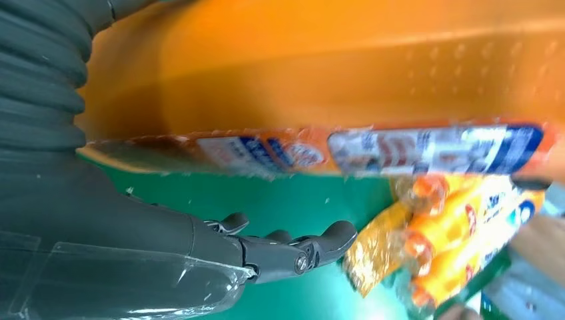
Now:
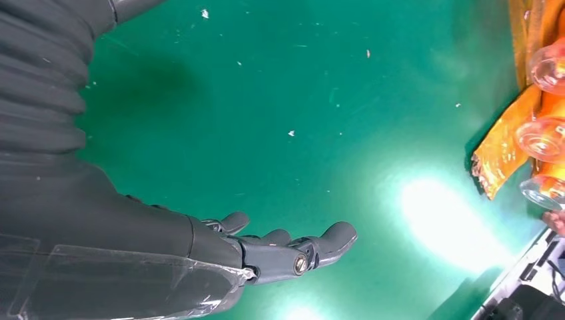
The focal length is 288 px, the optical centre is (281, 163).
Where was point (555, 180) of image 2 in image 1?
[422, 291]
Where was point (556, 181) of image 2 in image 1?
[423, 291]
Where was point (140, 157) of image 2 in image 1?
out of view
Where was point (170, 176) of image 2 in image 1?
out of view
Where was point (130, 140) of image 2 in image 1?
out of view
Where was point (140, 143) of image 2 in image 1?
out of view
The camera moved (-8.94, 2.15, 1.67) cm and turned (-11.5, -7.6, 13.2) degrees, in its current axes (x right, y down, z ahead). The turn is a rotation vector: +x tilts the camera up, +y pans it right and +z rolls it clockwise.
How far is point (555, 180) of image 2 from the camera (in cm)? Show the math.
Match in image 1: (422, 291)
Lens distortion: small
Corrected for the turn = (422, 291) rotated by (11.5, 7.6, -13.2) degrees = (483, 195)
Parallax in x = 483 - 555 = -72 px
Pixels from centre = 483 - 281 = 202 px
Depth = (focal length · move right - pixels from centre · move ahead) / parallax = (288 · (-8.94) - 202 · 1.67) / (-72) = (-2574.72 - 337.34) / (-72) = -2912.06 / (-72) = 40.4 cm
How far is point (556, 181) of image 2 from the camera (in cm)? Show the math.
Match in image 1: (423, 291)
Lens distortion: small
Corrected for the turn = (423, 291) rotated by (11.5, 7.6, -13.2) degrees = (484, 194)
Parallax in x = 484 - 556 = -72 px
Pixels from centre = 484 - 281 = 203 px
Depth = (focal length · move right - pixels from centre · move ahead) / parallax = (288 · (-8.94) - 203 · 1.67) / (-72) = (-2574.72 - 339.01) / (-72) = -2913.73 / (-72) = 40.5 cm
